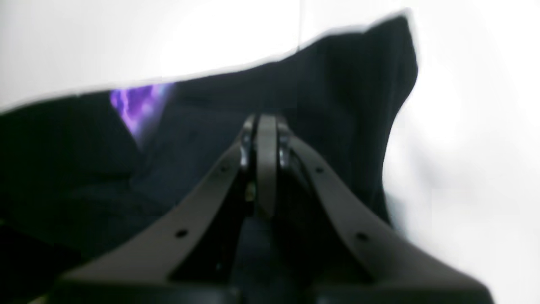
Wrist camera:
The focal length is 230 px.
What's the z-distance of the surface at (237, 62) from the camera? 19.6 centimeters
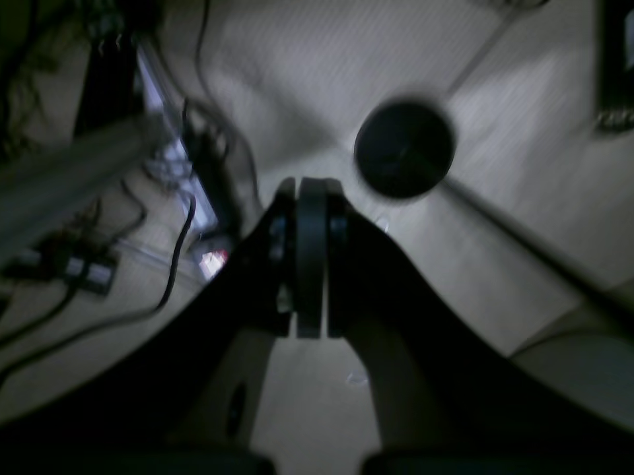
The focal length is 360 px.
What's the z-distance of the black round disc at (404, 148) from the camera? 77.0 centimeters
